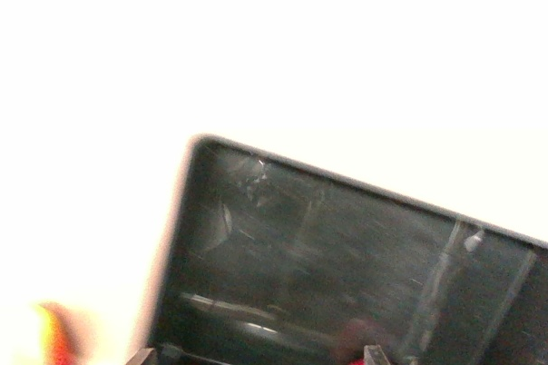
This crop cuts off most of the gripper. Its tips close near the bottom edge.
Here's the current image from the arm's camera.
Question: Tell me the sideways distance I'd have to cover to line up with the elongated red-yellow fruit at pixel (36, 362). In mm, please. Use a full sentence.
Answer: To line the gripper up with the elongated red-yellow fruit at pixel (36, 362), it needs to move 222 mm to the left.

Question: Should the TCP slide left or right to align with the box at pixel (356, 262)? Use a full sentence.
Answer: Compared with the jaws, the box at pixel (356, 262) is off to the right.

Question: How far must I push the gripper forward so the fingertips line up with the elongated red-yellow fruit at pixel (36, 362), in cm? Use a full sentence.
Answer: The gripper's remaining advance to be level with the elongated red-yellow fruit at pixel (36, 362) is 15.4 cm.

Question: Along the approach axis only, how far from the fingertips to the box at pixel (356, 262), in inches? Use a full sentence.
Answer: The remaining forward travel before the fingers are even with the box at pixel (356, 262) is 6.5 in.

